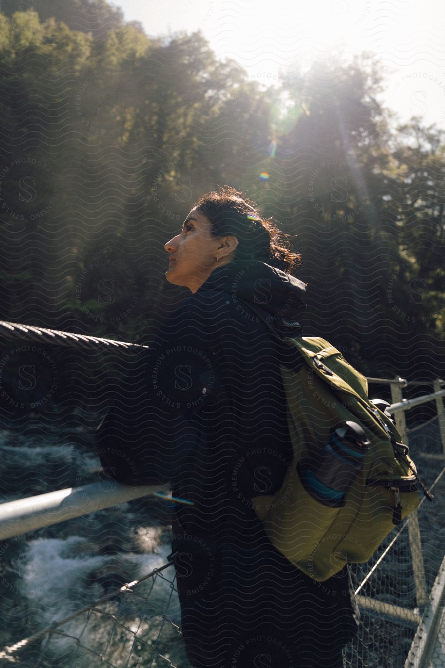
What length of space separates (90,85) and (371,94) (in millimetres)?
2030

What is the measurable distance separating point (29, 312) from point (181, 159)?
149 cm

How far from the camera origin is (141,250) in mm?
3480

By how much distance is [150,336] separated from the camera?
3.16 metres

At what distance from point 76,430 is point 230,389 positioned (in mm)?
3417

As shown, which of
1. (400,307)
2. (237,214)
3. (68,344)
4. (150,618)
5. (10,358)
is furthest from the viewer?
(400,307)

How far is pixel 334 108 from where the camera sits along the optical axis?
12.9 feet

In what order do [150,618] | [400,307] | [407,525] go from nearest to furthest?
[407,525], [150,618], [400,307]

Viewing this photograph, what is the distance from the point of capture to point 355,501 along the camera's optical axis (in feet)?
1.92

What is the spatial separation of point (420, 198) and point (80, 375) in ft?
8.91

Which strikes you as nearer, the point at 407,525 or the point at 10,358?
the point at 407,525

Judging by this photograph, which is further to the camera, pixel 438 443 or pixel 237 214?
pixel 438 443

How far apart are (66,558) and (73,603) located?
0.80 ft

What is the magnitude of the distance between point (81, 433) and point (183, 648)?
3067mm

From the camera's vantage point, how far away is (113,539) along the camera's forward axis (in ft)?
11.7

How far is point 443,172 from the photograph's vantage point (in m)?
3.56

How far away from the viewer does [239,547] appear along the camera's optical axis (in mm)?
609

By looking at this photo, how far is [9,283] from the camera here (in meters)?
3.27

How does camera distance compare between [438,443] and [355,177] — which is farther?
[355,177]

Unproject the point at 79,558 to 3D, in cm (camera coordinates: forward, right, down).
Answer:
(309, -87, 136)

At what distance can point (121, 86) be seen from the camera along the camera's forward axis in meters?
3.59

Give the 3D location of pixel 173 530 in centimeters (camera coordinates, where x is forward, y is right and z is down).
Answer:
(64, -6, 25)

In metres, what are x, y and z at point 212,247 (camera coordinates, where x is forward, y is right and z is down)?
(0.73, -0.01, -0.12)
